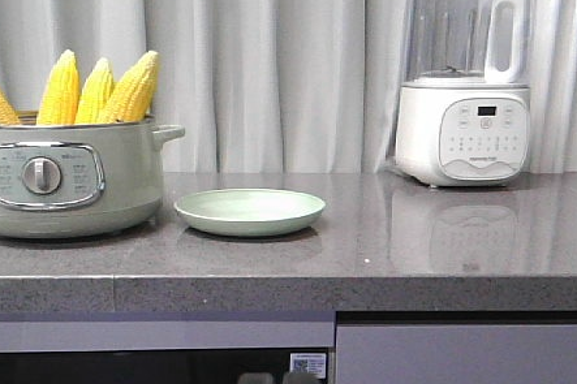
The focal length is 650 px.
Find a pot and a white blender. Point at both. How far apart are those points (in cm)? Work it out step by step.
Pot: pixel (33, 181), depth ~ 68.8 cm
White blender: pixel (464, 100), depth ~ 102.0 cm
Gap in the image plane ~ 57.5 cm
Depth gap = 102.0 - 68.8 = 33.2 cm
Straight-line distance = sqrt(gap in the image plane**2 + depth gap**2) = sqrt(57.5**2 + 33.2**2) = 66.4 cm
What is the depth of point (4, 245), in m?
0.735
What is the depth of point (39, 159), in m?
0.687
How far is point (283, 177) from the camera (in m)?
1.194
